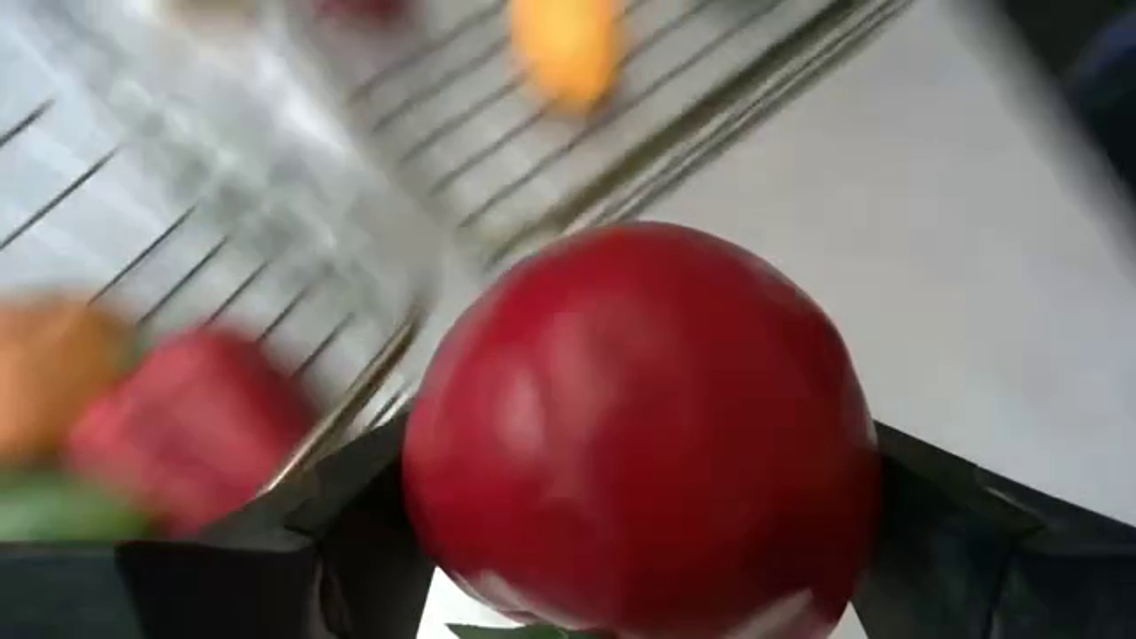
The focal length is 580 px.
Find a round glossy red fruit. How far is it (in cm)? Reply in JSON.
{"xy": [641, 426], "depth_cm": 5.9}
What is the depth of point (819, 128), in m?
0.297
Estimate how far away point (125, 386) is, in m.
0.211
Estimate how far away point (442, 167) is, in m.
0.290
